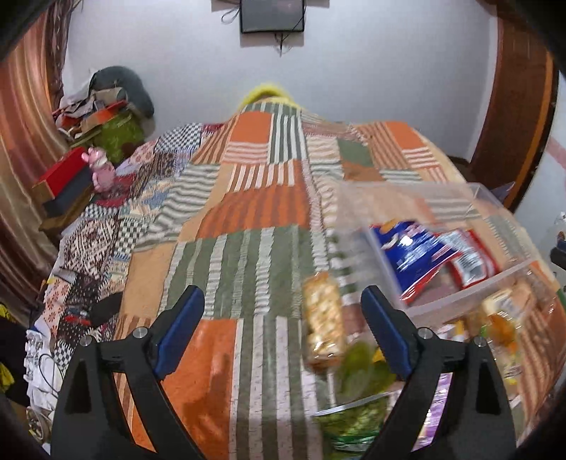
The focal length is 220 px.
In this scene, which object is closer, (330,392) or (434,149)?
(330,392)

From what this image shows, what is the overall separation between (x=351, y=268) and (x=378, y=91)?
5.354ft

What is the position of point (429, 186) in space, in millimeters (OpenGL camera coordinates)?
(188, 55, -232)

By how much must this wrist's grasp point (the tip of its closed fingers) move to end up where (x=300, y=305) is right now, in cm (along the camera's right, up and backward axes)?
(1.7, -4.3, -8.1)

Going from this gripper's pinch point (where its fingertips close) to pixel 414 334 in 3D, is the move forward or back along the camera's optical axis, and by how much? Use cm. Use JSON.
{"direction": "back", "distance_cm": 6.4}

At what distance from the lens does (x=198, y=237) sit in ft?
0.985

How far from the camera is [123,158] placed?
3.290 ft

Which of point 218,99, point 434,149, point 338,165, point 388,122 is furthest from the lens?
point 218,99

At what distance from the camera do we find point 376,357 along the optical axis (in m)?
0.123

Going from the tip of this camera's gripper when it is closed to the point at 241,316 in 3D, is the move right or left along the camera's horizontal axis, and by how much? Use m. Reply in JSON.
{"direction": "left", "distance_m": 0.042}

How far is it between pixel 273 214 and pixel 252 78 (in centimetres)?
134.1

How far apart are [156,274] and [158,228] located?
0.350 ft

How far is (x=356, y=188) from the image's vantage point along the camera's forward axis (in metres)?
0.231

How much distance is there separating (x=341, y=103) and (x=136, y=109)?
1.479 m

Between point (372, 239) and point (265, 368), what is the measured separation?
14.1 centimetres

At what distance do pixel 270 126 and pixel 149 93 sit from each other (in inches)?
48.93

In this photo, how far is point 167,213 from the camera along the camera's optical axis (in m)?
0.372

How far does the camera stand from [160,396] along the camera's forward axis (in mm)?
40

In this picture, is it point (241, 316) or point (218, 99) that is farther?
point (218, 99)

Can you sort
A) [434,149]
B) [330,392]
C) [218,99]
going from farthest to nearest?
[218,99] > [434,149] > [330,392]

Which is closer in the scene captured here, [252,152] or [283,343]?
[283,343]

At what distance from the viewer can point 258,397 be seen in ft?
0.464

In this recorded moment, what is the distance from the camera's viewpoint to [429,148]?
55.5cm

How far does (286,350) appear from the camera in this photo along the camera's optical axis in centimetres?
17.4

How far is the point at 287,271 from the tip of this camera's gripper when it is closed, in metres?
0.106

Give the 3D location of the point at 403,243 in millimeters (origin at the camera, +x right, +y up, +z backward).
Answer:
(119, -14, -193)

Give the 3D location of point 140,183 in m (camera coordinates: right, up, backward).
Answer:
(-0.529, 0.169, -0.664)
